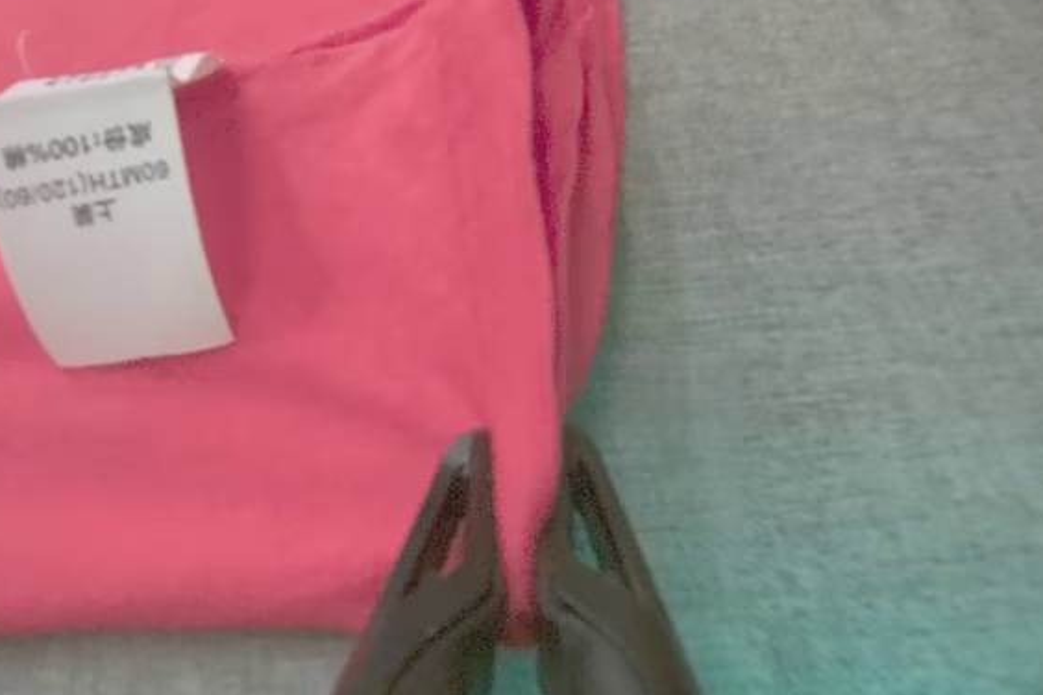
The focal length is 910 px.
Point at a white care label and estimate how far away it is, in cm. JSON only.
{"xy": [74, 137], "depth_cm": 10.7}
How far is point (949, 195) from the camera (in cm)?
12.0
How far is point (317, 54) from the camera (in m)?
0.140
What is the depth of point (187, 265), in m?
0.111
